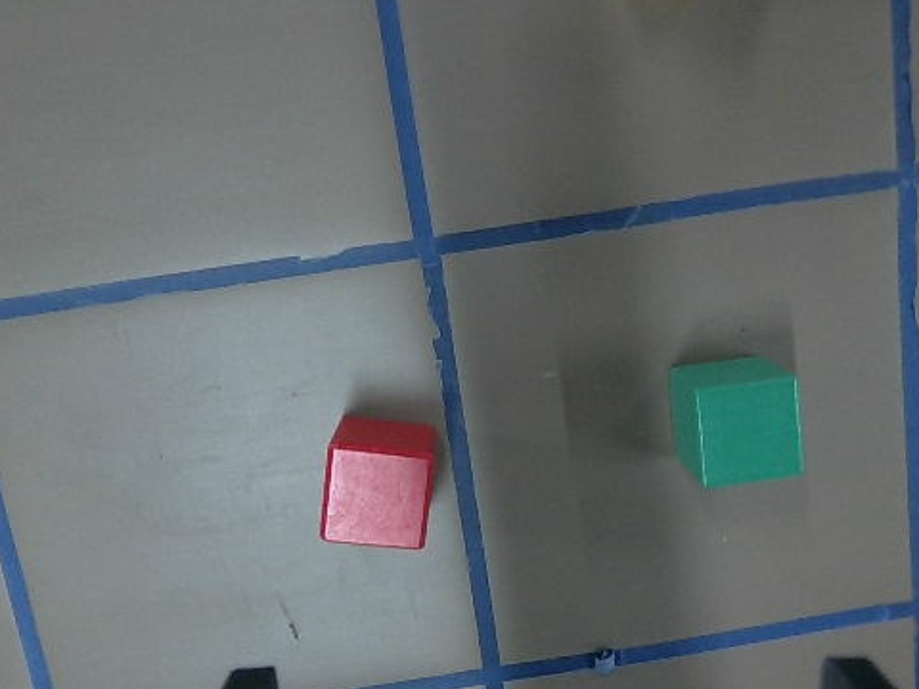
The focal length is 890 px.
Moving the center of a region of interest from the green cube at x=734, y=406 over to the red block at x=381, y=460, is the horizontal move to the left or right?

left

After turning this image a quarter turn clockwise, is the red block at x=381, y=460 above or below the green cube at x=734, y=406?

above

